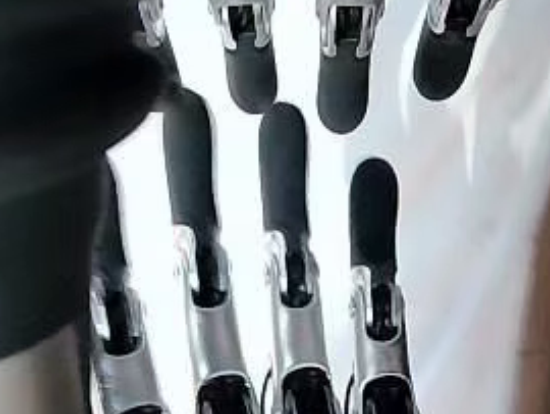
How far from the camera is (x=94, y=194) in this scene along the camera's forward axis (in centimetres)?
6.9

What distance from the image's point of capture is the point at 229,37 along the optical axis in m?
0.181

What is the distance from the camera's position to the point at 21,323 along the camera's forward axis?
2.61 inches

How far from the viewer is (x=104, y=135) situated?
0.213ft

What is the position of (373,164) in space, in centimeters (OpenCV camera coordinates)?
(2.7, -1.2, 18.2)

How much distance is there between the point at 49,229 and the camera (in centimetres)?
6.5

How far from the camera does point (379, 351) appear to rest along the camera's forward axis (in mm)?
172

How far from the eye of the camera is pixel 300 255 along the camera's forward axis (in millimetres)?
186

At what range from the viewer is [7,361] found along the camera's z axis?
0.219 ft

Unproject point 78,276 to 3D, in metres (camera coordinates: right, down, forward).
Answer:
(-0.022, 0.008, 0.071)

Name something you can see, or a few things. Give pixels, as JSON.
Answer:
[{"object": "white cloth", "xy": [532, 100]}]
